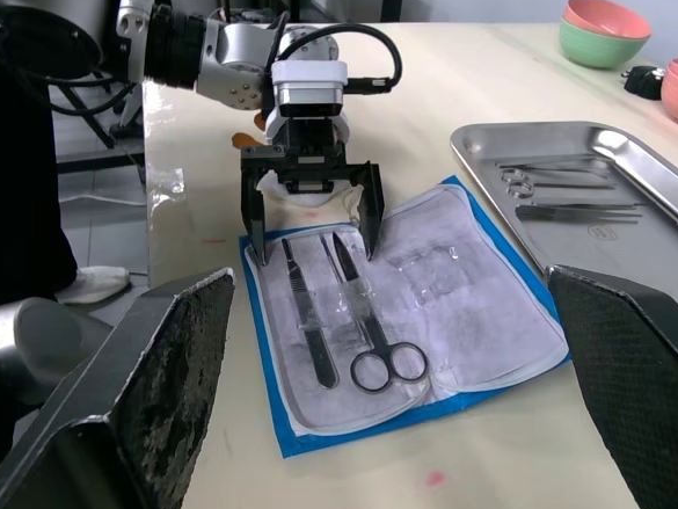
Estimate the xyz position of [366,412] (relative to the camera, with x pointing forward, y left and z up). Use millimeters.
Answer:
(234, -14, -81)

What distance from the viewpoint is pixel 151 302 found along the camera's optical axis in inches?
2.86

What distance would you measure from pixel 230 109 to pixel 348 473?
0.382 m

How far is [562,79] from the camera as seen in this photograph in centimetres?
62.3

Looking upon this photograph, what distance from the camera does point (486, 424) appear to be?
0.238 m

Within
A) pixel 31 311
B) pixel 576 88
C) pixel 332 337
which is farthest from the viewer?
pixel 576 88

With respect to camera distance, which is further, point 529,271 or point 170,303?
point 529,271

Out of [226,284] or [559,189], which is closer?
[226,284]

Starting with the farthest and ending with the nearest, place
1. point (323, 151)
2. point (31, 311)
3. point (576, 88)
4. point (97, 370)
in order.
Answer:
1. point (576, 88)
2. point (31, 311)
3. point (323, 151)
4. point (97, 370)

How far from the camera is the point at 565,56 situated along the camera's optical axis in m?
0.701

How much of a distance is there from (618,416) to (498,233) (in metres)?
0.253

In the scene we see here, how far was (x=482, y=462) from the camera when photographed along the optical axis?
0.736ft

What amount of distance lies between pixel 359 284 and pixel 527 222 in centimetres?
15.7

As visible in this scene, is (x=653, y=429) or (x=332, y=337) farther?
(x=332, y=337)

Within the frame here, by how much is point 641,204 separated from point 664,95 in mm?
252

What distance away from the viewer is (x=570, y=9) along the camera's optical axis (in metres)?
0.672

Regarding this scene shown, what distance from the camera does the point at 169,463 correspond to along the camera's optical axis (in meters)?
0.068

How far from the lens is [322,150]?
327 mm

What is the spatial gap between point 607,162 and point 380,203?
0.271m

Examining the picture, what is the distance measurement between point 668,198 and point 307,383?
14.29 inches

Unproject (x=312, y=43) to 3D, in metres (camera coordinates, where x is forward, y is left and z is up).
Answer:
(0.329, 0.020, 0.153)

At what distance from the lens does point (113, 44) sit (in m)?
0.322

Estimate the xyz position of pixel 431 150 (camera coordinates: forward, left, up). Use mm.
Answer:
(432, -88, 99)
